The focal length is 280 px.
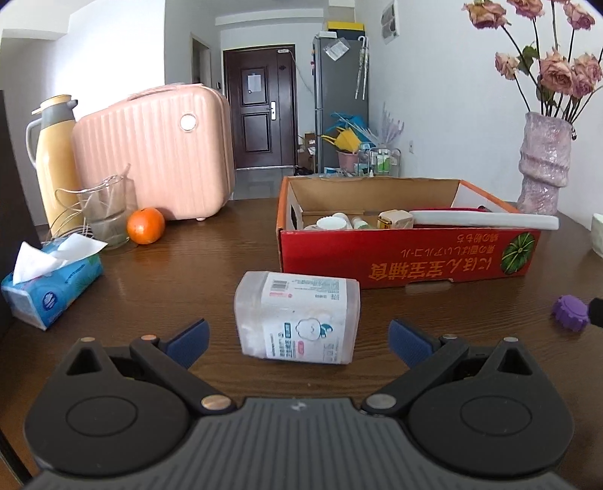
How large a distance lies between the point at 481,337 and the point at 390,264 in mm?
117

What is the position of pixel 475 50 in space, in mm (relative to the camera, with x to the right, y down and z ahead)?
(757, -850, 829)

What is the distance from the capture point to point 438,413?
0.166 feet

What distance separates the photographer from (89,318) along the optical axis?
9.52 inches

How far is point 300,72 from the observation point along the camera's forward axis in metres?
3.976

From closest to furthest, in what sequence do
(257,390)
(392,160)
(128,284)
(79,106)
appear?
1. (257,390)
2. (128,284)
3. (392,160)
4. (79,106)

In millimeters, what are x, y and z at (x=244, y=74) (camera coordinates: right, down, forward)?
(-933, -2796, 3965)

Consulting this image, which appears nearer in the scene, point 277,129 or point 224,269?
point 224,269

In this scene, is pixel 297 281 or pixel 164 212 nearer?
pixel 297 281

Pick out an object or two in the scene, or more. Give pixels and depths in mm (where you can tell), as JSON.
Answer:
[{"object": "printed label", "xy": [297, 318], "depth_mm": 176}, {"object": "yellow thermos", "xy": [56, 166]}, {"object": "red cardboard box", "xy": [407, 258], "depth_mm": 269}, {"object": "tissue pack", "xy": [50, 286]}, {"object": "pink case", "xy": [154, 154], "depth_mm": 408}, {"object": "glass jar", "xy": [106, 213]}]

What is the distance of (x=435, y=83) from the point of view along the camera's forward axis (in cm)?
126.6

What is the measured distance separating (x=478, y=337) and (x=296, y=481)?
246 millimetres

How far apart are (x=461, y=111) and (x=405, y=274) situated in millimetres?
1235

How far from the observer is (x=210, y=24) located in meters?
3.065

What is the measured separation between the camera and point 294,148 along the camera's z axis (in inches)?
179.15

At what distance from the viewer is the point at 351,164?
2.495m

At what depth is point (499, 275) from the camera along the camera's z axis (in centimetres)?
28.9

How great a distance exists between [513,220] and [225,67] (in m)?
4.869
